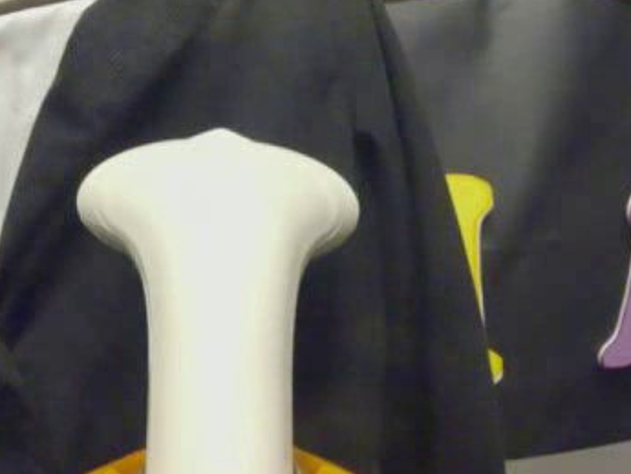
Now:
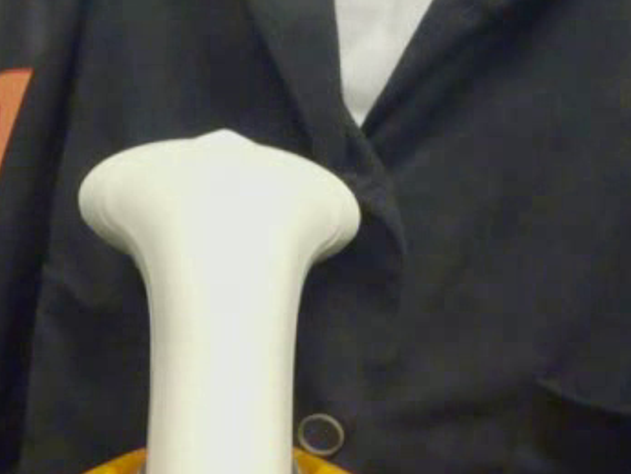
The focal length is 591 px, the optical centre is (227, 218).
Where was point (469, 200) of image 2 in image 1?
[81, 355]
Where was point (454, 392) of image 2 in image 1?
out of view
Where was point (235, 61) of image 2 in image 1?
out of view
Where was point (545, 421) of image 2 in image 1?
out of view
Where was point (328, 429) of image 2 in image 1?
out of view
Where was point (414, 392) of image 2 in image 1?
out of view
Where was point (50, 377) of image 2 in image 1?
out of view
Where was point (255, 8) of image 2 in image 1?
out of view
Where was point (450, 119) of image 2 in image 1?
[50, 284]
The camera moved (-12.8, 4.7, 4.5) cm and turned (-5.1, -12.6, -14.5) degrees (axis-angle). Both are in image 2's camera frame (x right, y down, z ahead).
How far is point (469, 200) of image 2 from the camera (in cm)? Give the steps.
Match in image 1: (81, 355)
Lens distortion: too large to triangulate
Depth by eye: about 24.1 cm
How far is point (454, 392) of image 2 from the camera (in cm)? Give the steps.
Match in image 1: out of view, so can't triangulate
Depth by eye: about 23.3 cm
